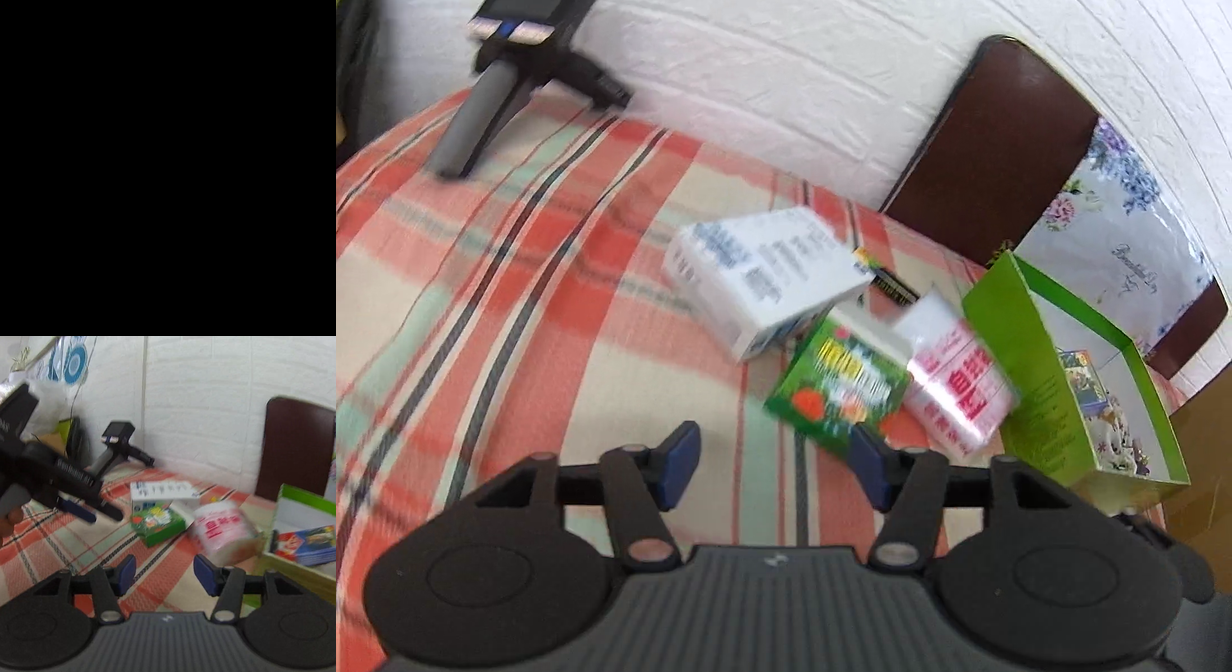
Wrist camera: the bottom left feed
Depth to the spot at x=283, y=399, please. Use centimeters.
32.3 cm.
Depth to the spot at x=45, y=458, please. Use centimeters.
13.3 cm.
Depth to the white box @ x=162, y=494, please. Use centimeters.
31.7 cm.
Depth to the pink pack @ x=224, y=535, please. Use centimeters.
21.7 cm.
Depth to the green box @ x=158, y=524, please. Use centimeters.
25.6 cm.
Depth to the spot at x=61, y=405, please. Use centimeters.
64.0 cm.
